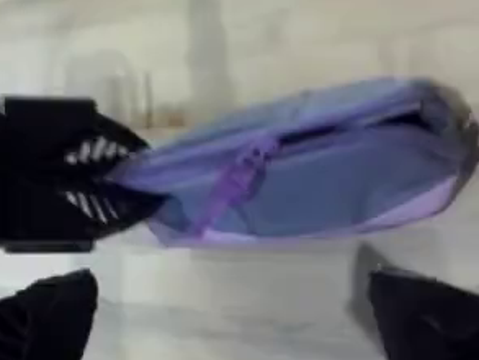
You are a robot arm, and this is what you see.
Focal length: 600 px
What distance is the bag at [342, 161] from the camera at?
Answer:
~29.5 cm
